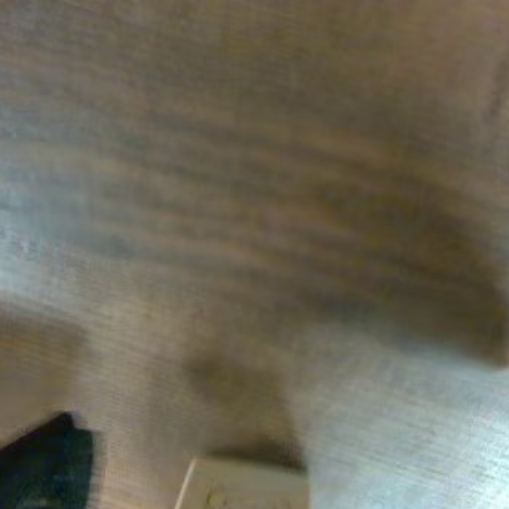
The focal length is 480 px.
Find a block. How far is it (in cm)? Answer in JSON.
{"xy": [244, 497], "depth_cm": 11.2}
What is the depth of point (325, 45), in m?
0.093
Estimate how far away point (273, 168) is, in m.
0.100
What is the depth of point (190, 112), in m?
0.097
